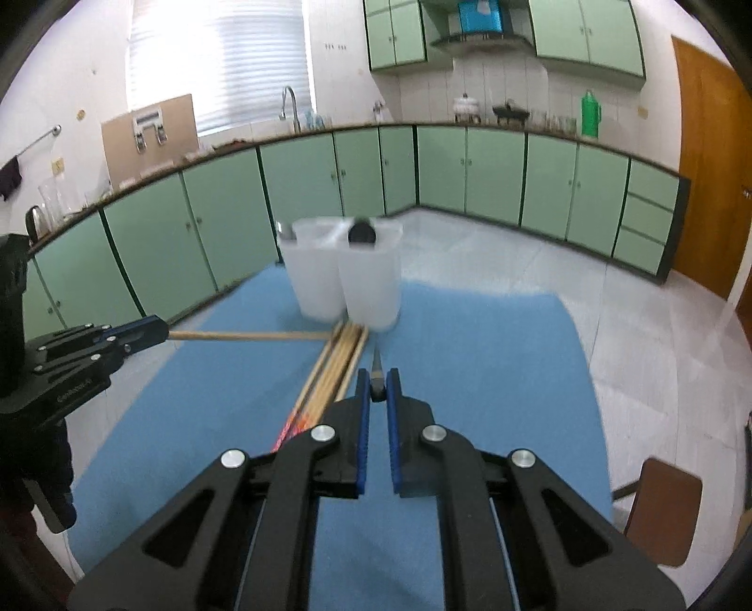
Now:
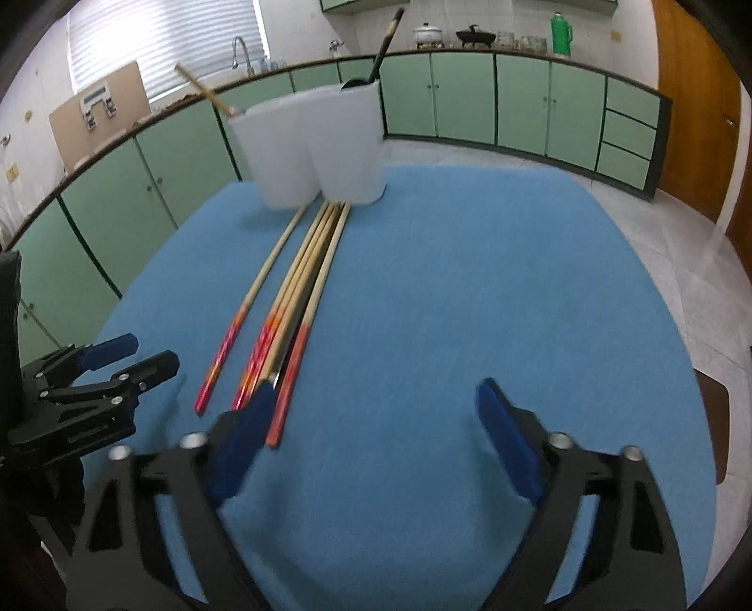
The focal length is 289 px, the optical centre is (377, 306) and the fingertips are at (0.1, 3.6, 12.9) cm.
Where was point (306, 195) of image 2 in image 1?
[335, 314]
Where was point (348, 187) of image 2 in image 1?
[368, 317]
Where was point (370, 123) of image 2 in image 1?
[389, 275]
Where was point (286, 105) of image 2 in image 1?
[326, 249]
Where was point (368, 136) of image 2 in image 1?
[387, 283]
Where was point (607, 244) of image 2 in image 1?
[566, 383]
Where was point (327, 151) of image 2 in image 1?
[355, 289]
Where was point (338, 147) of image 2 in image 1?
[364, 288]
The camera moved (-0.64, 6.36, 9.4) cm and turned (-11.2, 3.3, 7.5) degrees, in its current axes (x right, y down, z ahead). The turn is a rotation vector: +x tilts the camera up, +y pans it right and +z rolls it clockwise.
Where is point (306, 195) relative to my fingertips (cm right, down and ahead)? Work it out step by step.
In image 1: (335, 314)
Lens distortion: too large to triangulate
Depth by eye ≈ 29.5 cm
Right of the camera ≈ -7.9 cm
Down from the camera ≈ -12.2 cm
From the fingertips = (right, down, depth) - fingertips = (-7.9, -12.2, 29.5) - (0.1, 3.6, 12.9) = (-8.0, -15.8, 16.6) cm
Would closing now pinch that exact spot? no
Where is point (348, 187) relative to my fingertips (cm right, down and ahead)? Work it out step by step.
In image 1: (368, 317)
Lens distortion: too large to triangulate
Depth by eye ≈ 27.2 cm
Right of the camera ≈ -2.9 cm
Down from the camera ≈ -12.0 cm
From the fingertips = (right, down, depth) - fingertips = (-2.9, -12.0, 27.2) - (0.1, 3.6, 12.9) = (-3.0, -15.6, 14.3) cm
Would closing now pinch that exact spot? no
